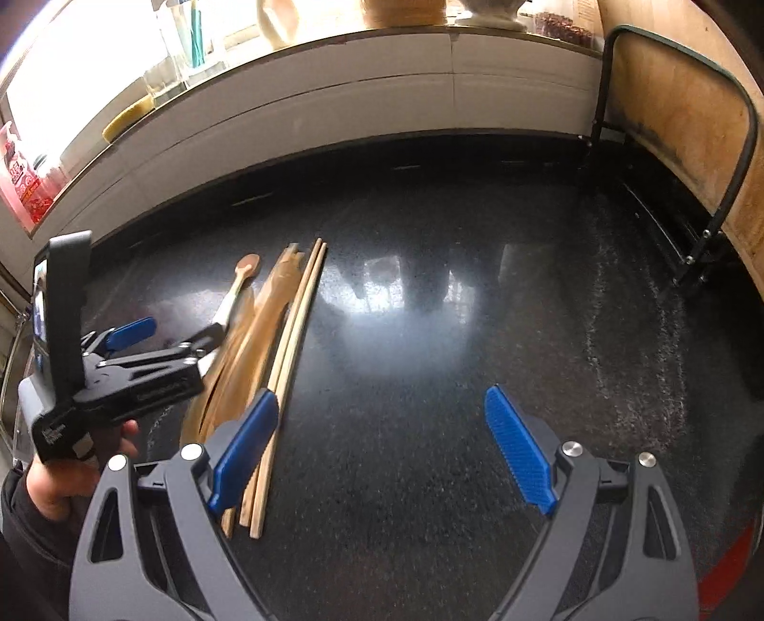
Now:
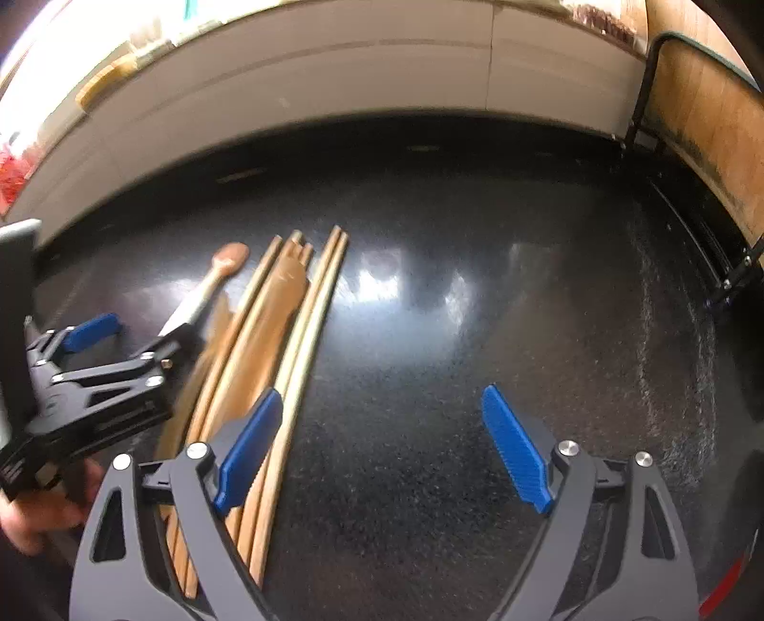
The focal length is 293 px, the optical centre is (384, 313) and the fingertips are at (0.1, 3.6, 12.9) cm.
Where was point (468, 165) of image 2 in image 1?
[442, 179]
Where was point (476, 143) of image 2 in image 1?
[451, 158]
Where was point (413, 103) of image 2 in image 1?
[393, 129]
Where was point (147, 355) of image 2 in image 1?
[183, 344]
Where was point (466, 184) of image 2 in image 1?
[437, 196]
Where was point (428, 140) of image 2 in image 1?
[409, 161]
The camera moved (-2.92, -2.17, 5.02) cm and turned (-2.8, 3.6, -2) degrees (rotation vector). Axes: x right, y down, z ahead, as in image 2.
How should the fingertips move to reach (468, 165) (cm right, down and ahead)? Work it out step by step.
In image 1: (442, 179)
Lens distortion: too large to triangulate
Depth by eye: about 24.8 cm
Right of the camera: about 8.1 cm
Down from the camera: about -14.2 cm
Offset = (right, down, depth) - fingertips = (8.1, -14.2, 24.8) - (0.1, 3.6, 12.9) = (8.0, -17.8, 11.9) cm
Between the fingers? no
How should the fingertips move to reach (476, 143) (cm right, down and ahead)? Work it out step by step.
In image 1: (451, 158)
Lens distortion: too large to triangulate
Depth by eye: about 25.9 cm
Right of the camera: about 9.7 cm
Down from the camera: about -17.9 cm
Offset = (right, down, depth) - fingertips = (9.7, -17.9, 25.9) - (0.1, 3.6, 12.9) = (9.6, -21.5, 13.0) cm
Between the fingers? no
